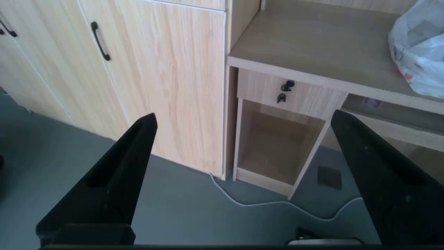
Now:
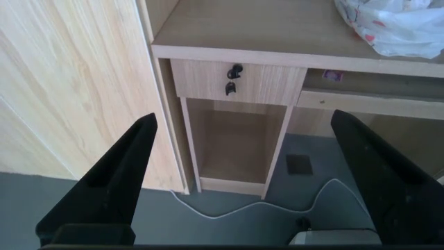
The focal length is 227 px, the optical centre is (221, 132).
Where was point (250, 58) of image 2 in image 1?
[301, 78]
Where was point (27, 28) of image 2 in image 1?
[145, 32]
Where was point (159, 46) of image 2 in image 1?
[232, 58]
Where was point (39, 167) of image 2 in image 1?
[114, 132]
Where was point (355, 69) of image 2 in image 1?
[390, 100]
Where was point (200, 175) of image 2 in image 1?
[238, 165]
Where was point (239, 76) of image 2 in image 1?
[290, 90]
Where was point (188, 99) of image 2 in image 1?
[244, 100]
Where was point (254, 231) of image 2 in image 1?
[276, 225]
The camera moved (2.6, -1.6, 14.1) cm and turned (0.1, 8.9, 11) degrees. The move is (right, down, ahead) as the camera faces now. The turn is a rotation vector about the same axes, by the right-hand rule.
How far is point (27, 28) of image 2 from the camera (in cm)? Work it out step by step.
Same point in image 1: (145, 32)
Lens distortion: small
With the camera's turn undone = (145, 32) rotated by (-0.1, -8.9, -11) degrees = (84, 46)
Shift in x = 84 - 27 = 57 px
Pixels from centre = 84 - 221 = -137 px
Depth = (focal length * move right - pixels from centre * move ahead) / shift = (227 * 2.6 - (-137) * 14.1) / 57 = (590.2 - (-1931.7)) / 57 = 2521.9 / 57 = 44.2 cm
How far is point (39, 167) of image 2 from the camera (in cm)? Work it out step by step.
Same point in image 1: (114, 132)
Lens distortion: small
With the camera's turn undone = (114, 132) rotated by (-0.1, -8.9, -11) degrees = (70, 158)
Shift in x = 70 - 39 = 31 px
Pixels from centre = 70 - 221 = -151 px
Depth = (focal length * move right - pixels from centre * move ahead) / shift = (227 * 2.6 - (-151) * 14.1) / 31 = (590.2 - (-2129.1)) / 31 = 2719.3 / 31 = 87.7 cm
